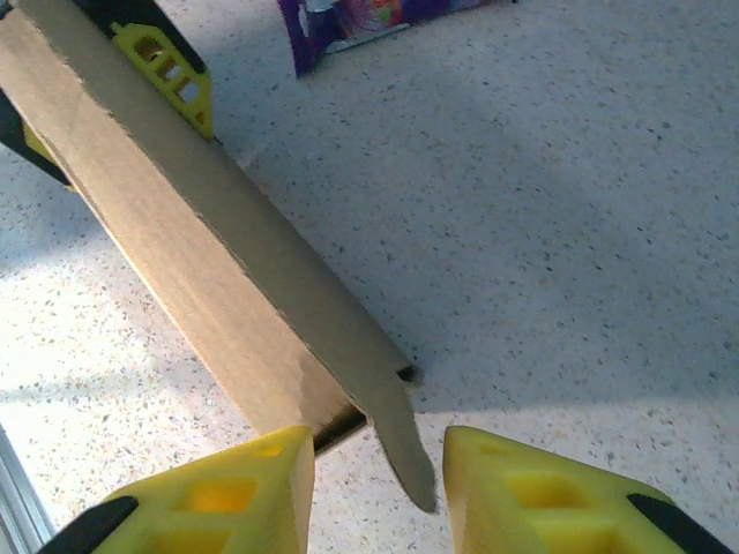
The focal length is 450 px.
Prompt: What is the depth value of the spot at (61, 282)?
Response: 328 millimetres

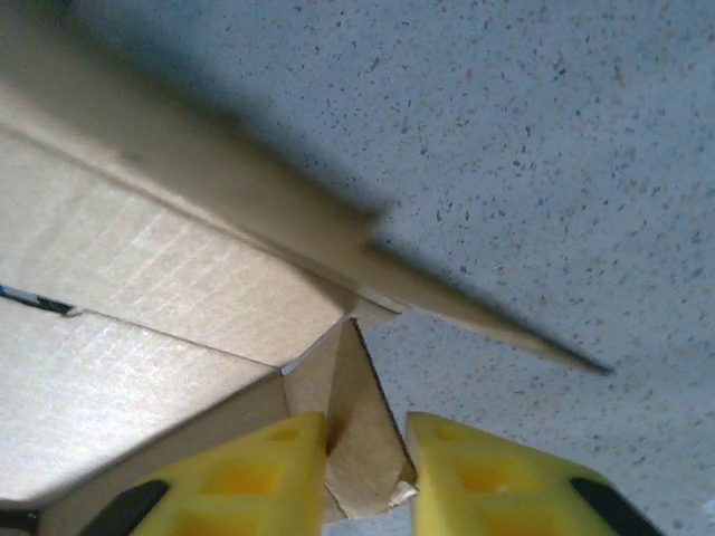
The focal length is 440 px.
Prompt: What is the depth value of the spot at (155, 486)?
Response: 63 millimetres

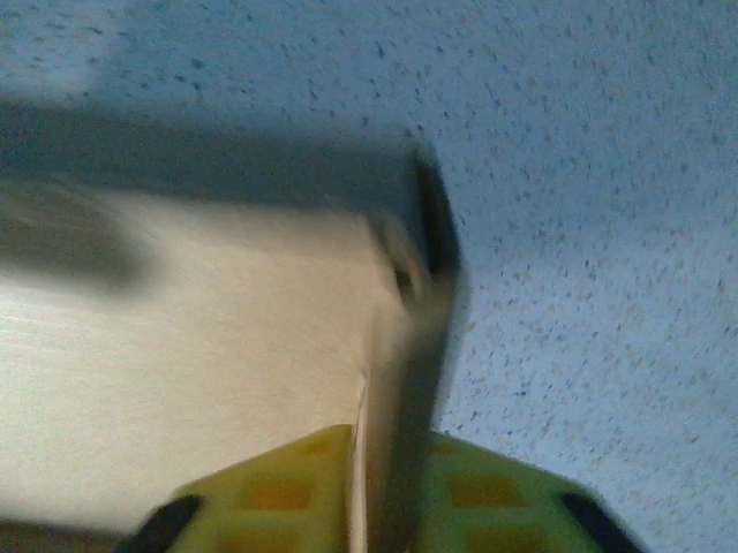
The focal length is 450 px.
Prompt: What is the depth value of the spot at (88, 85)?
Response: 173 millimetres

